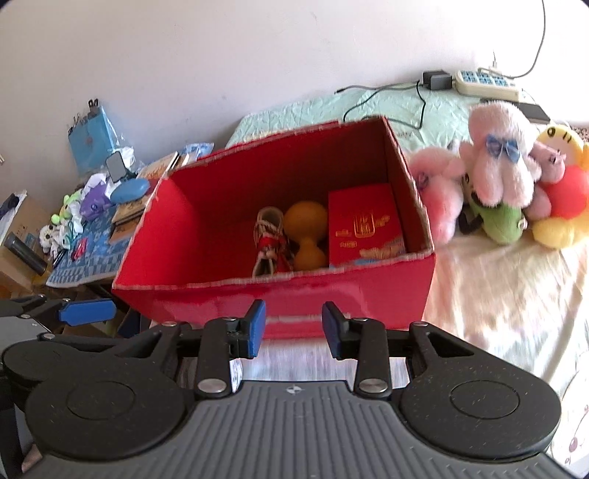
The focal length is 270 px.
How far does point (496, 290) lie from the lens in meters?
0.24

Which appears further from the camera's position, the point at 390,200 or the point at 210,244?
the point at 210,244

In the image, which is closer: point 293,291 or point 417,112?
point 293,291

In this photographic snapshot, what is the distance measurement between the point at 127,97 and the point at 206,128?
0.30 metres

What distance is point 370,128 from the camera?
28.7 cm

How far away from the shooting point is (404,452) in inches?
1.38

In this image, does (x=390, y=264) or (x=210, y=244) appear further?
(x=210, y=244)

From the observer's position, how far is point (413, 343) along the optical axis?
0.08 m

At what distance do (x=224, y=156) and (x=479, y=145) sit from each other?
305 millimetres

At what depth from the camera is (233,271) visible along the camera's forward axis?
373 millimetres

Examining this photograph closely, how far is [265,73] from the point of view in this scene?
61.7cm

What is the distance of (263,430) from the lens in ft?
0.14

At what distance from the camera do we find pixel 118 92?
25.45 inches

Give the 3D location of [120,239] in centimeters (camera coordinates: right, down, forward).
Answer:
(-41.5, 0.3, 55.3)

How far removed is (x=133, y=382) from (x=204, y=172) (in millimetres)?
336

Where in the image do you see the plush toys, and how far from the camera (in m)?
[497,177], 0.217 m

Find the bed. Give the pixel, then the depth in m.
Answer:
(497, 295), 0.238 m

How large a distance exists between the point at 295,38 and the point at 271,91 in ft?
0.54

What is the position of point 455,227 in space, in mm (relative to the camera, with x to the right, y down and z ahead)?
(204, -13, 308)
